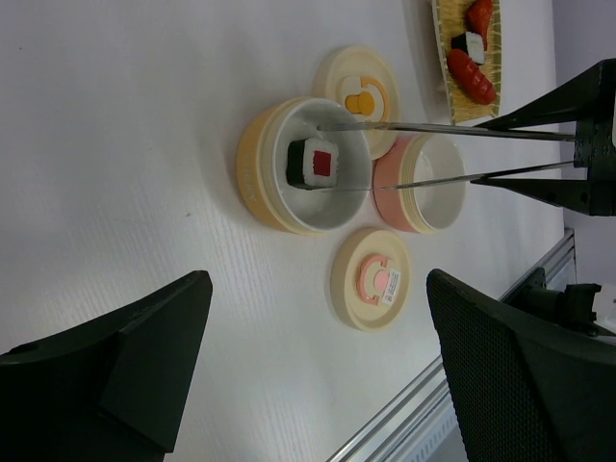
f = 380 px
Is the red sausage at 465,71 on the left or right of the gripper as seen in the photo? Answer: right
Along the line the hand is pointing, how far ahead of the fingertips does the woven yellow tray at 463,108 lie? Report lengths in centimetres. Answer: 36.8 centimetres
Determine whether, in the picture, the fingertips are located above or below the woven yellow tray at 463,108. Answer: below
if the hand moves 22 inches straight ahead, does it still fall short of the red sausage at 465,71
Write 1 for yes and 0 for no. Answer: 0
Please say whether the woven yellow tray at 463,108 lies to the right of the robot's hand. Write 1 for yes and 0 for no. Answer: 1
